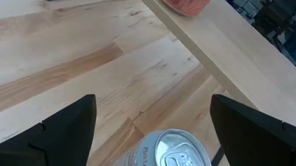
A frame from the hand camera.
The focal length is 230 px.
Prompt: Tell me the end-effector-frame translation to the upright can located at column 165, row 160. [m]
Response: Right by 0.014m, down by 0.068m and forward by 0.034m.

